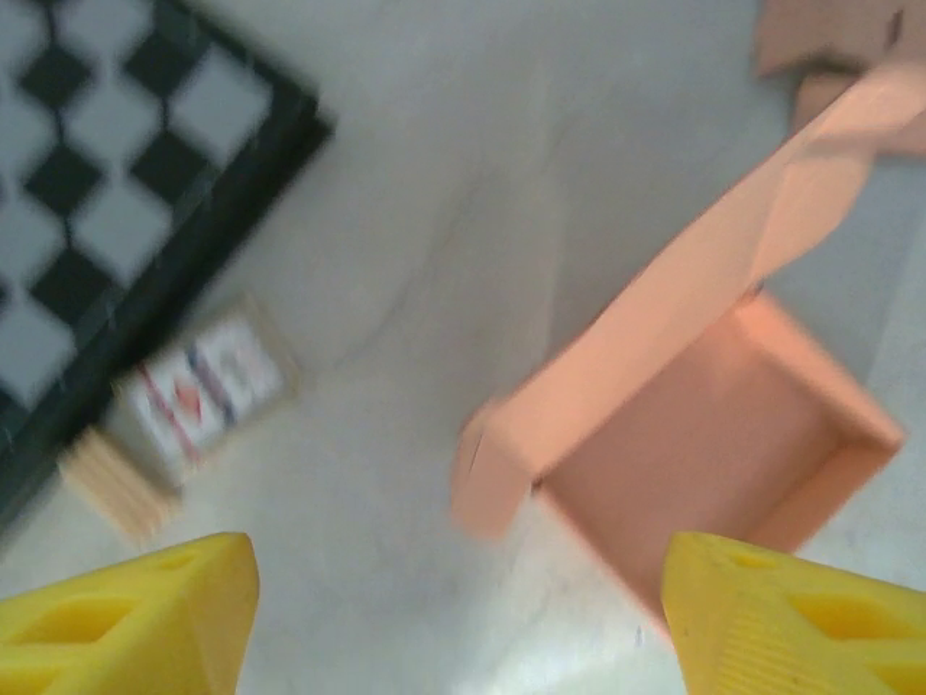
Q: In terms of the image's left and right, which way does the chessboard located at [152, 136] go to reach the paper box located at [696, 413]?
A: Right
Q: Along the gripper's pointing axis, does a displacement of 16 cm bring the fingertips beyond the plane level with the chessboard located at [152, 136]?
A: No
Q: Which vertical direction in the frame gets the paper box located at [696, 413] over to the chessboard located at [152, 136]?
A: Up
